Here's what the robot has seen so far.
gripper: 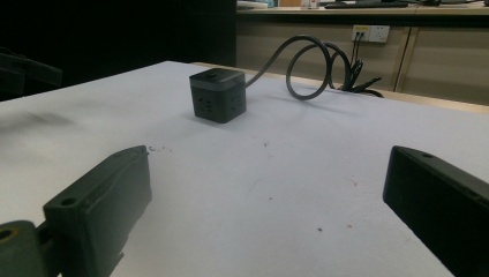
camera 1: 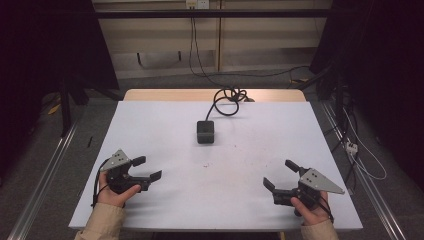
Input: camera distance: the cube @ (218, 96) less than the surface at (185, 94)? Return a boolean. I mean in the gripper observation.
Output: True
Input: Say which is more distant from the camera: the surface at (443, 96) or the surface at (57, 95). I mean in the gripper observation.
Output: The surface at (443, 96).
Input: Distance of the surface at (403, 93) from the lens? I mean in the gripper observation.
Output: ~1365 millimetres.
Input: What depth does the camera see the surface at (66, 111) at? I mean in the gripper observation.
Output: ~400 millimetres.
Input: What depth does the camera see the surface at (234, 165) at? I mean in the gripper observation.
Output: ~252 millimetres.
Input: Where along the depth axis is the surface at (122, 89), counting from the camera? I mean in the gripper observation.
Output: ~484 millimetres.
